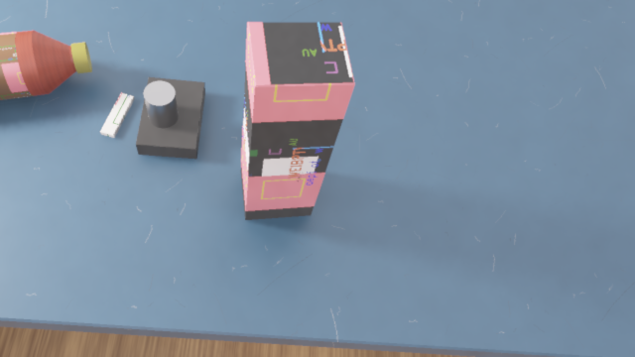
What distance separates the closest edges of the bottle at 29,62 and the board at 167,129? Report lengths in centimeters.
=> 6 centimeters
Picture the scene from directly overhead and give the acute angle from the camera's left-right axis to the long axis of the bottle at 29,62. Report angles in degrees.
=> 16 degrees
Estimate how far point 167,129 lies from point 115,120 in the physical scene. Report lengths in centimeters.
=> 6 centimeters
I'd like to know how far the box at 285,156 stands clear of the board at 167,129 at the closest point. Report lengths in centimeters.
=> 5 centimeters
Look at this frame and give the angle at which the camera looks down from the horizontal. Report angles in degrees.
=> 61 degrees
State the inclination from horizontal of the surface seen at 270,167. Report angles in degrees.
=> 90 degrees
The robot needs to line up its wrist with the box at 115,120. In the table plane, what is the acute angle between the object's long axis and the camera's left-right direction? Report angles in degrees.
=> 77 degrees
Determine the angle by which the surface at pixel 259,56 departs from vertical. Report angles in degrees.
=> 90 degrees
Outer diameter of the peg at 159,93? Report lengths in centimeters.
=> 3 centimeters
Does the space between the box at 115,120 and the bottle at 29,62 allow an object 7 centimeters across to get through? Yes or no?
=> No
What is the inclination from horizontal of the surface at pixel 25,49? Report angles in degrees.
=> 14 degrees
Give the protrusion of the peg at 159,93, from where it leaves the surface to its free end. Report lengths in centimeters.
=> 4 centimeters
